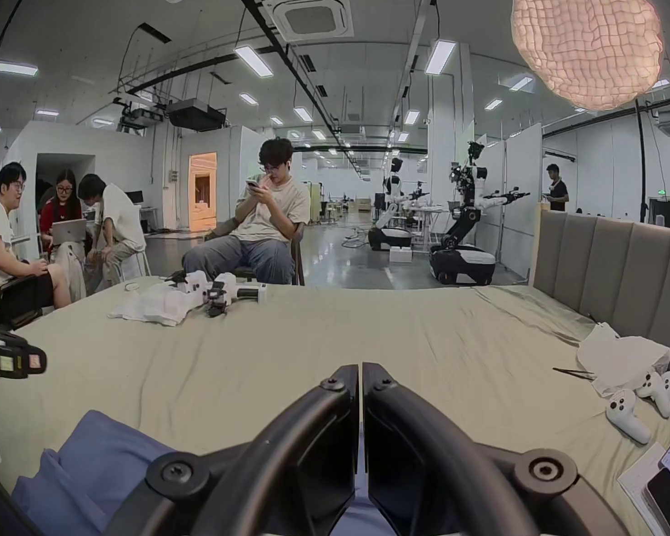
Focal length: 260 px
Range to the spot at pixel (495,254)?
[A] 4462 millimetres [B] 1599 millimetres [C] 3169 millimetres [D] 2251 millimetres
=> C
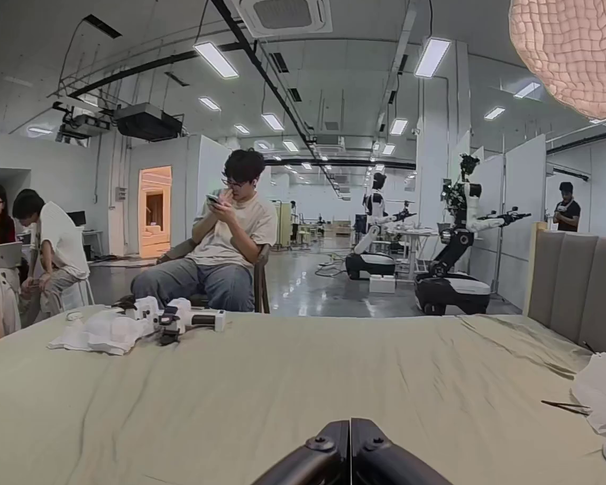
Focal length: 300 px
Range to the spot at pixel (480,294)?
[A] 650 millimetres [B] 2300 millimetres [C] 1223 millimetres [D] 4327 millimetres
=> B
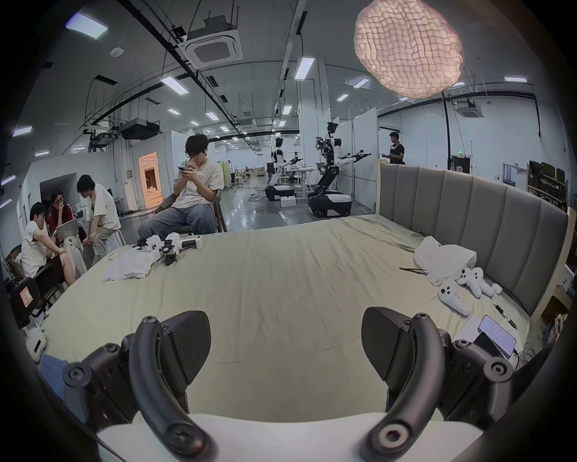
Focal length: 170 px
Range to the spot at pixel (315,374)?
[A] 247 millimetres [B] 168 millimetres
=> A
